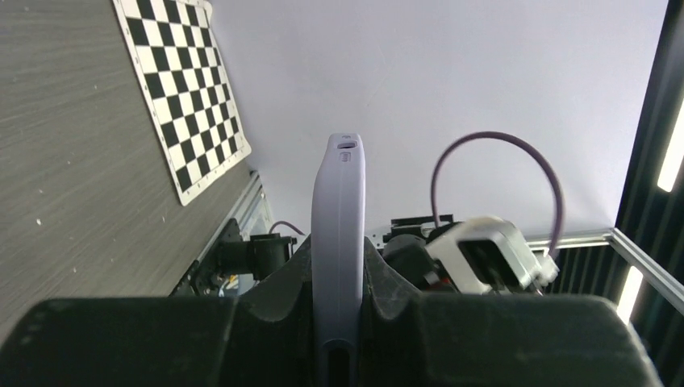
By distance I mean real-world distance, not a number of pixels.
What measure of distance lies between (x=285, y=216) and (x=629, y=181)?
2.736 m

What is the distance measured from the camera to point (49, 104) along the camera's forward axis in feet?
1.141

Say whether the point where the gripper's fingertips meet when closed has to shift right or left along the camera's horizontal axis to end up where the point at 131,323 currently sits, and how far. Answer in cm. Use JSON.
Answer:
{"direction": "left", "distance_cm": 1.6}

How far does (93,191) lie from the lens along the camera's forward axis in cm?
39.1

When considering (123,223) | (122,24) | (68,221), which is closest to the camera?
(68,221)

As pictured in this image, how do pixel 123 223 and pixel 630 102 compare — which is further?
pixel 630 102

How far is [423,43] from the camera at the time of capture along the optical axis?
0.749m

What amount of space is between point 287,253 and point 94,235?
0.974 feet

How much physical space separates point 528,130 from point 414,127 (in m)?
0.272

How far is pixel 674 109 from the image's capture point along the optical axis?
2.106 m

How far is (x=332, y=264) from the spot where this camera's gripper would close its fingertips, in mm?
70

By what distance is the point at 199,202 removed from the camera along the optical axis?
0.618 meters

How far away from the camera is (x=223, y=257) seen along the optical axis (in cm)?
64.1

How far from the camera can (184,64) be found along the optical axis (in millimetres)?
605

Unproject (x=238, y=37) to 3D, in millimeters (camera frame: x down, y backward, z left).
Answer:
(-347, -765, 229)

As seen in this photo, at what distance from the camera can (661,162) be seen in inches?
87.54

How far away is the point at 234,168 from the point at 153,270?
1.125 ft

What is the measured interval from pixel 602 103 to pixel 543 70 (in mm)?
165

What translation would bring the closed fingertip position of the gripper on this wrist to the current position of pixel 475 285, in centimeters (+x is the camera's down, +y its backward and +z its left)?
(4.7, -10.2, -10.0)

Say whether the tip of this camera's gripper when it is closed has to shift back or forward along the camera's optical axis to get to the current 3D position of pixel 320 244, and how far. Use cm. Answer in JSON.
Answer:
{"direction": "back", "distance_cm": 7.0}

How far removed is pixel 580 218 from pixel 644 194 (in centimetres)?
206.5

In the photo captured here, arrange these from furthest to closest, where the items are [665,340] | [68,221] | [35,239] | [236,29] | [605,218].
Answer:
[665,340]
[605,218]
[236,29]
[68,221]
[35,239]

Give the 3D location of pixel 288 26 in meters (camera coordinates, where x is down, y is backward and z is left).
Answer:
(-0.363, -0.748, 0.116)

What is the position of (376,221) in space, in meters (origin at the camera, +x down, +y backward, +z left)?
(0.075, -0.965, -0.095)

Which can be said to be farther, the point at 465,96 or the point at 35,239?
the point at 465,96

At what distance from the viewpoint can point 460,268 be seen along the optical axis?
0.254 meters

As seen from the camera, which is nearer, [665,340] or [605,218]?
[605,218]
